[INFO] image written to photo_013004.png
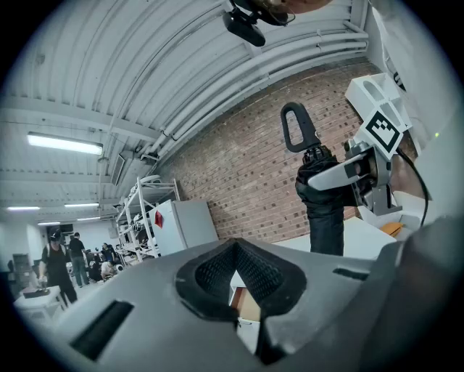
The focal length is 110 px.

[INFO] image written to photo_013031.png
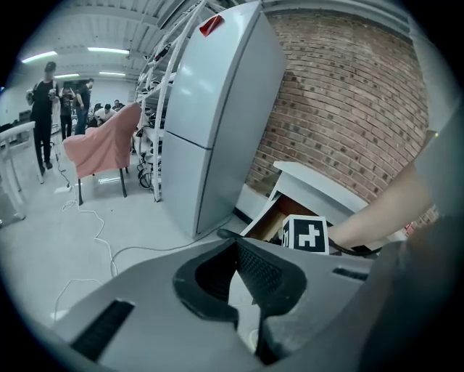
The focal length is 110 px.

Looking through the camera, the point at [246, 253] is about 8.5 centimetres away.
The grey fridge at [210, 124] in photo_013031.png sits 40.9 centimetres from the camera.
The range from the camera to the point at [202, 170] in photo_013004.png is 155.4 centimetres.
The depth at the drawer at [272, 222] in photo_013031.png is 42.5 centimetres.
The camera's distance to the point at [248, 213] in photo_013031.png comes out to 109.3 centimetres.
